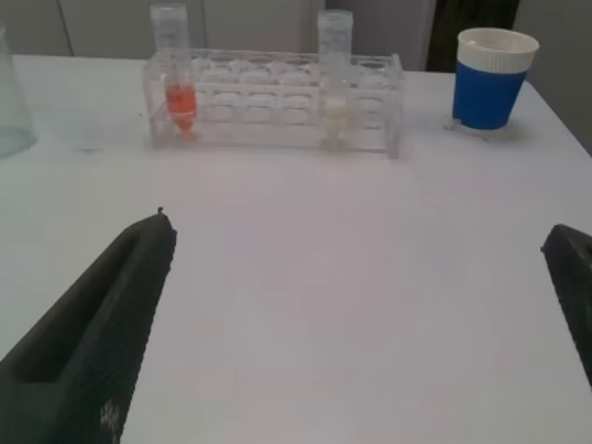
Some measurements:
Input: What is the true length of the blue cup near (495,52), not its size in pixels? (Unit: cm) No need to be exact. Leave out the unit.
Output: 10
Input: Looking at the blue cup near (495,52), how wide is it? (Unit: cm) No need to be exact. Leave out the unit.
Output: 7
